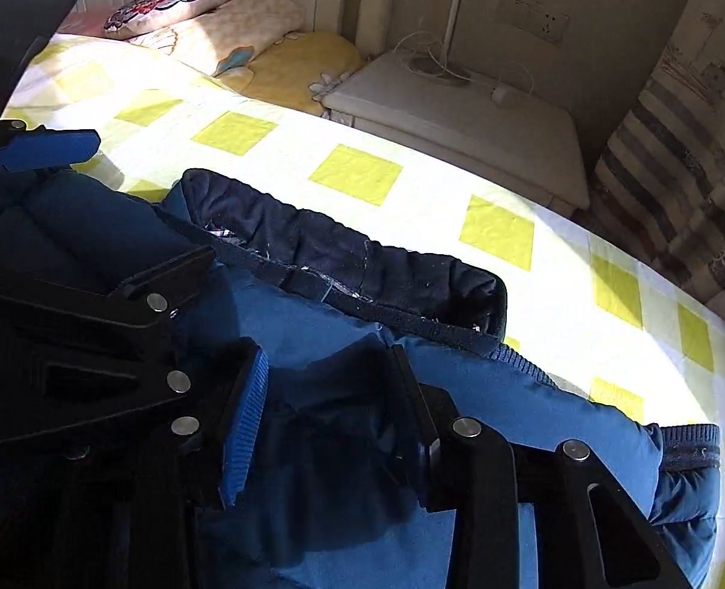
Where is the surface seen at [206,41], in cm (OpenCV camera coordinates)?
(-31.3, -52.4, 59.0)

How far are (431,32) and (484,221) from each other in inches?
30.88

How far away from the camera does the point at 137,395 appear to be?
0.247ft

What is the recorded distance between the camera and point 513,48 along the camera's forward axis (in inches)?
27.93

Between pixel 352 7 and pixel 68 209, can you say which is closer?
pixel 68 209

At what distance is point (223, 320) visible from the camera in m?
0.119

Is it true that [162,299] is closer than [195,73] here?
Yes

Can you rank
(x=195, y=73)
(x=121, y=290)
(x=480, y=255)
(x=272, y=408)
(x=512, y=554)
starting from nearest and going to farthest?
(x=512, y=554) < (x=121, y=290) < (x=272, y=408) < (x=480, y=255) < (x=195, y=73)

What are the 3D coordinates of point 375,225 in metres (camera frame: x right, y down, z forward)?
(0.009, -0.044, 0.234)

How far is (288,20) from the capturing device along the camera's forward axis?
73.9 centimetres

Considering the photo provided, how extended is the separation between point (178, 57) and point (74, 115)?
437 millimetres

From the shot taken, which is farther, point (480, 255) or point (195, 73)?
point (195, 73)

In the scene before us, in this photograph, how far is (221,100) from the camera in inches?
11.69

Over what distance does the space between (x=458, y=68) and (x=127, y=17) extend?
821mm

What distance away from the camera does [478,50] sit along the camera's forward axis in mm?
745

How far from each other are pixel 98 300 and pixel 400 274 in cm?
13.8

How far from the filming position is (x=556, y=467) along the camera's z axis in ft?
0.225

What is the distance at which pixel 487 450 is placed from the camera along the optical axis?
2.78 inches

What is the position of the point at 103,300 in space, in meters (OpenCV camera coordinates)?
(-0.069, 0.003, 0.082)

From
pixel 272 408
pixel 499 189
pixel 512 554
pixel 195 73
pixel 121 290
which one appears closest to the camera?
pixel 512 554

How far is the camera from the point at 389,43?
2.658 ft

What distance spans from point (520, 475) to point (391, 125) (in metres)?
0.627

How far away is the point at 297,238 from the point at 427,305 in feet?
0.243
